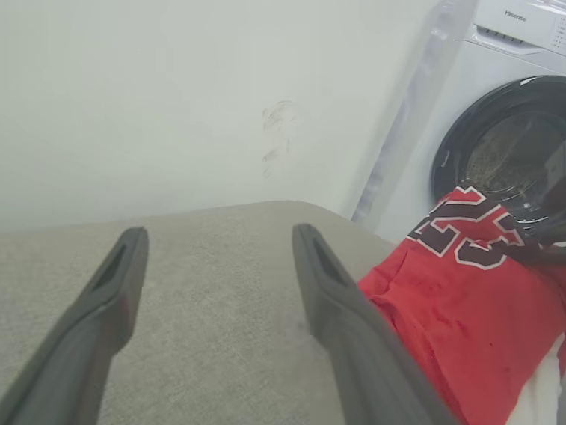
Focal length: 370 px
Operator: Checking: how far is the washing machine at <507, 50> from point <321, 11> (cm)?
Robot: Approximately 55.8 cm.
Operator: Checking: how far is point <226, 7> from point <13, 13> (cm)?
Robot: Approximately 32.4 cm.
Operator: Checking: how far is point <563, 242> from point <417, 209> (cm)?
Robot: Approximately 93.0 cm.
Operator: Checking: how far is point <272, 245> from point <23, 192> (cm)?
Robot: Approximately 35.9 cm.
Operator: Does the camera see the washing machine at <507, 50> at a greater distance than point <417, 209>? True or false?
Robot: false
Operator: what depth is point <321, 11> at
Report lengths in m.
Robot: That's 0.766 m.
